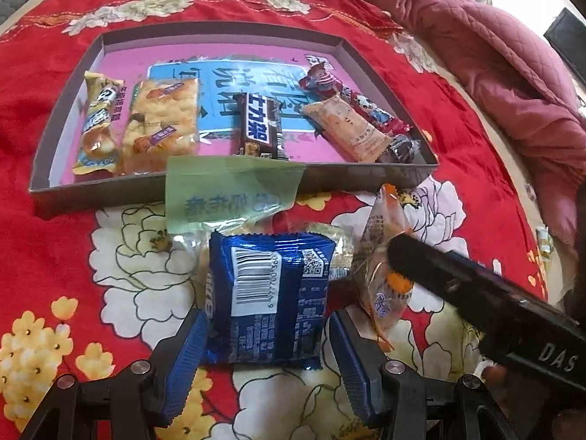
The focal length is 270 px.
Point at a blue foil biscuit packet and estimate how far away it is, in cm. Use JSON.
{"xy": [265, 283], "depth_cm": 11.6}
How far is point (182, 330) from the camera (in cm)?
9.7
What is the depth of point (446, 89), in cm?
37.2
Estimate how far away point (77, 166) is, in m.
0.13
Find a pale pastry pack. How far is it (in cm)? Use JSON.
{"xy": [161, 129], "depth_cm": 14.0}
